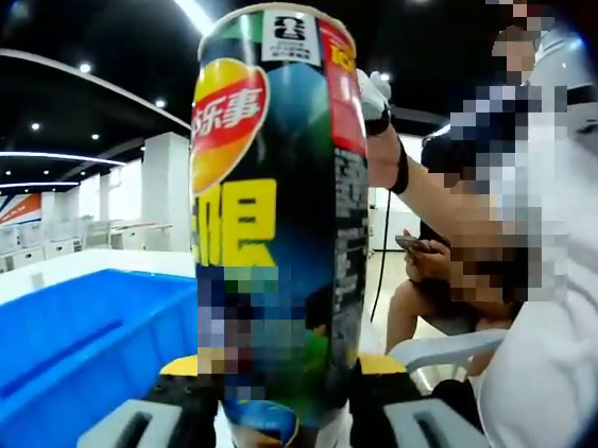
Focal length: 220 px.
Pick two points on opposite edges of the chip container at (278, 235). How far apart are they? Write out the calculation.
Real size ≈ 5.4 cm
Edges: (192, 237), (368, 237)
Size in the image = 368 - 192 = 176 px
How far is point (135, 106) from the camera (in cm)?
249.1
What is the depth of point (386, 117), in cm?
19.0
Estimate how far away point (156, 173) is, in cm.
361.1
